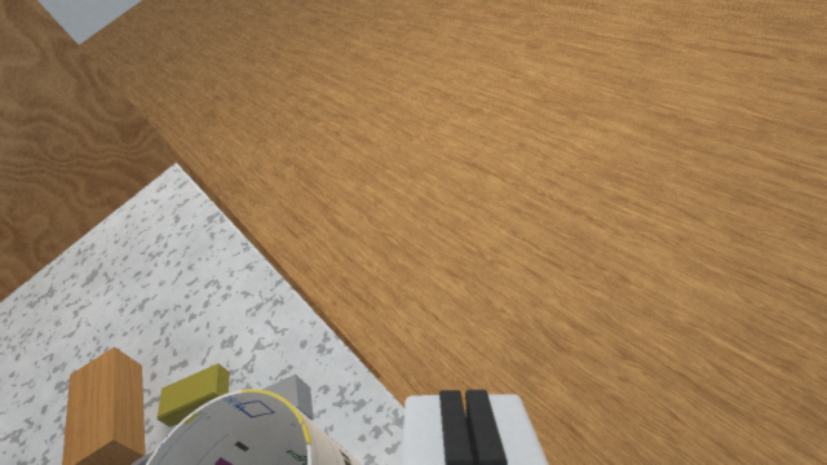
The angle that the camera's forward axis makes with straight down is 48 degrees.
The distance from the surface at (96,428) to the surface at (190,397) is 6.1 cm.
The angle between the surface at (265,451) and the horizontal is 89 degrees.
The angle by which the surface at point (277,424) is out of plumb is 1 degree.
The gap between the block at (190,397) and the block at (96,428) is 2.0 cm.
